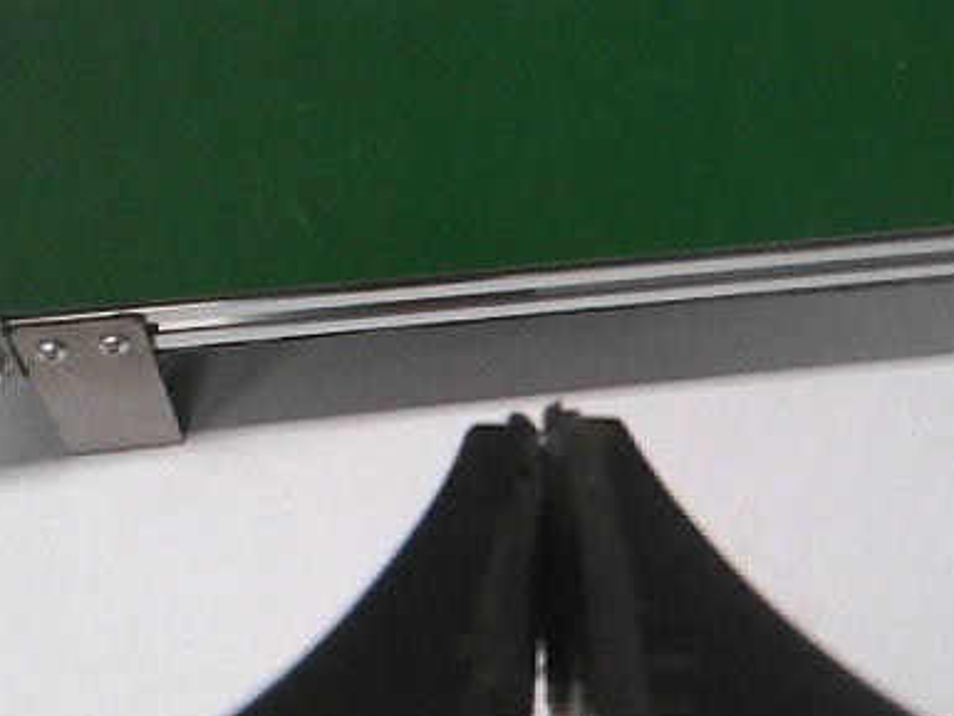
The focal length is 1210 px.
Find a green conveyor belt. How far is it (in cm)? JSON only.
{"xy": [135, 122], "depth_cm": 36.2}
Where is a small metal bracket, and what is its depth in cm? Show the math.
Pixel: (92, 365)
Edge pixels: (43, 401), (155, 362)
Span in the image = sqrt((155 - 43)^2 + (401 - 362)^2) = 119 px
Real span ≈ 3.5 cm
Distance from the camera = focal length * real span / span in the image = 1210 * 3.5 / 119 = 35.6 cm
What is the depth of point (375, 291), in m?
0.332
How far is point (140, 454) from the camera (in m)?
0.372
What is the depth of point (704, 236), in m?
0.346
